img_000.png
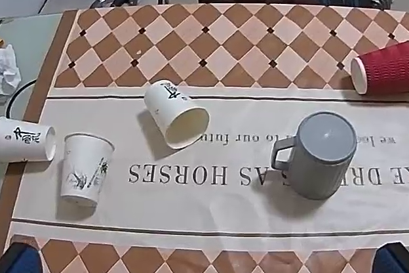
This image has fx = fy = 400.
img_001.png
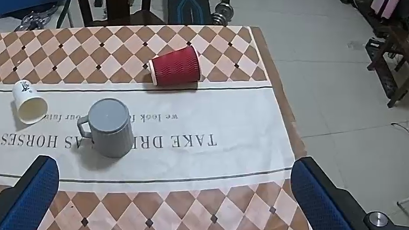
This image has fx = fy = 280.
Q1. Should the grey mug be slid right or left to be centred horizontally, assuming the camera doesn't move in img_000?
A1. Left.

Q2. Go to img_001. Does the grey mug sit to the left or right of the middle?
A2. Left.

